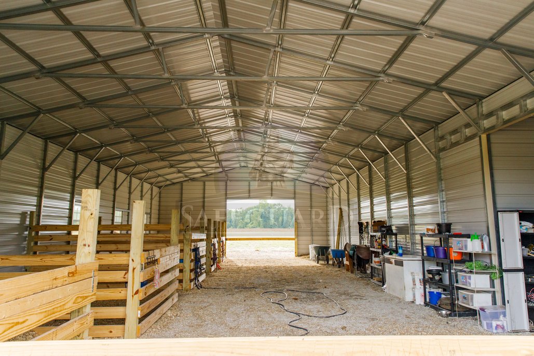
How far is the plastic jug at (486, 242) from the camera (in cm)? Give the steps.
Opposite edges: (484, 233), (486, 252)
Physical size ≈ 36.8 cm
Apparent size = √((486 - 484)² + (252 - 233)²) = 19 px
Focal length ≈ 330 px
Depth = focal length · physical size / apparent size = 330 · 36.8 / 19 = 639.2 cm
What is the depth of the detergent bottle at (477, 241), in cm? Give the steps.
Opposite edges: (475, 234), (477, 252)
Physical size ≈ 36.2 cm
Apparent size = √((477 - 475)² + (252 - 234)²) = 18 px
Depth = focal length · physical size / apparent size = 330 · 36.2 / 18 = 663.7 cm
